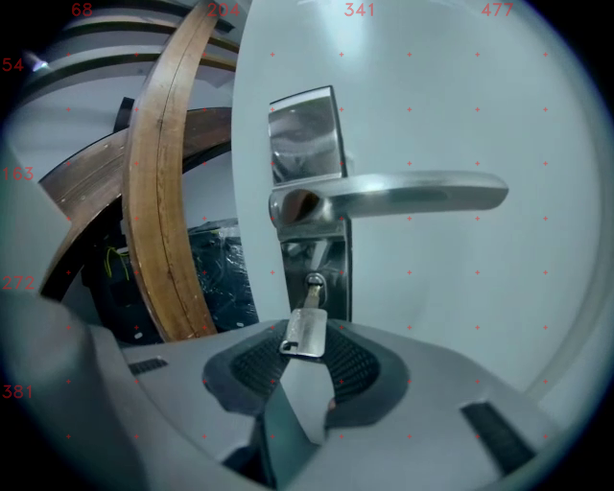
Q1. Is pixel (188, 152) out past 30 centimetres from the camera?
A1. yes

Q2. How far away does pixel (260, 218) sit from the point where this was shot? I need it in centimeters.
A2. 14.8 centimetres

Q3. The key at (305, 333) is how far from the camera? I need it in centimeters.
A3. 9.4 centimetres

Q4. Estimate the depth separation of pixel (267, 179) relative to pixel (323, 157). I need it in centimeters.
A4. 2.4 centimetres

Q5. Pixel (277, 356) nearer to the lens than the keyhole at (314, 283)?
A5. yes

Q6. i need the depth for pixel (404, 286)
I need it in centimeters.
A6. 11.9 centimetres

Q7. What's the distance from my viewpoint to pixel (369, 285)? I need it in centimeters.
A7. 12.9 centimetres

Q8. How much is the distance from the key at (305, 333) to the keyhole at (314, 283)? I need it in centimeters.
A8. 5.1 centimetres

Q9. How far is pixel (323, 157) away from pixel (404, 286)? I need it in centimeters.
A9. 13.7 centimetres

